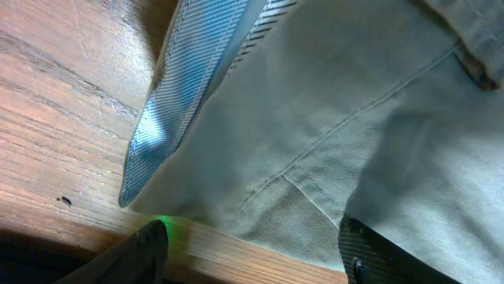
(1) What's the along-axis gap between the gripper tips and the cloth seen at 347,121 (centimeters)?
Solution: 1.3 cm
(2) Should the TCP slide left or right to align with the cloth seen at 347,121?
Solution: right
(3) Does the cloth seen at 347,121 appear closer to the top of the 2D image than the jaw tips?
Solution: yes
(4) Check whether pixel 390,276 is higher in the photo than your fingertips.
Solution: no
